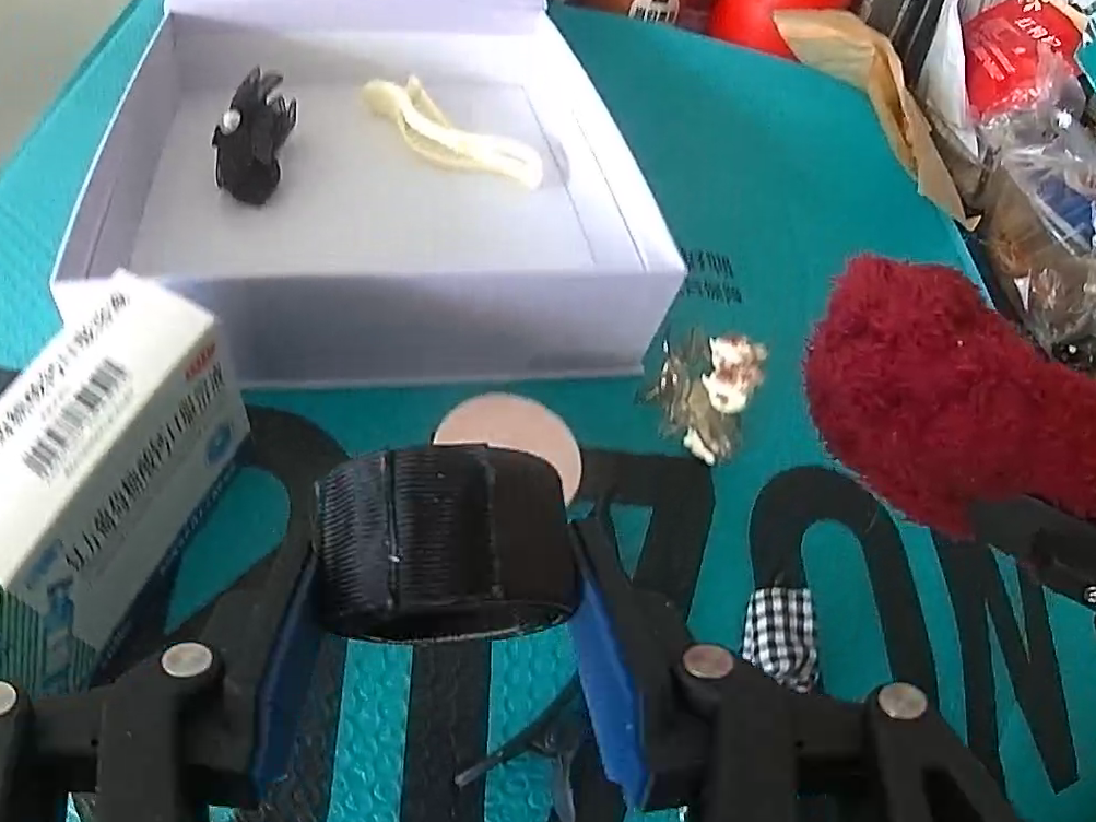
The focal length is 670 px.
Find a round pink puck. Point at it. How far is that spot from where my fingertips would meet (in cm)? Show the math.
Where the fingertips would meet: pixel (447, 524), depth ~ 13.1 cm
Round pink puck: pixel (525, 427), depth ~ 22.9 cm
Forward = object depth - fingertip depth = 22.9 - 13.1 = 9.8 cm
Right of the fingertips ~ 2.6 cm
Down from the fingertips ~ -0.8 cm
Total distance = sqrt(forward**2 + right**2 + down**2) = sqrt(9.8**2 + 2.6**2 + (-0.8)**2) = 10.2 cm
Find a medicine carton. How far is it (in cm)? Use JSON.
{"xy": [77, 477], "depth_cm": 14.3}
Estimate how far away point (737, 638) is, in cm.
20.9
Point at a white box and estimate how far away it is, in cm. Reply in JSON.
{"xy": [350, 324], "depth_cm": 23.1}
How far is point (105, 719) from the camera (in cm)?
6.4
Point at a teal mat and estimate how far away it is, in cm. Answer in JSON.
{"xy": [787, 171], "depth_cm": 39.8}
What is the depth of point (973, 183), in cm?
43.1
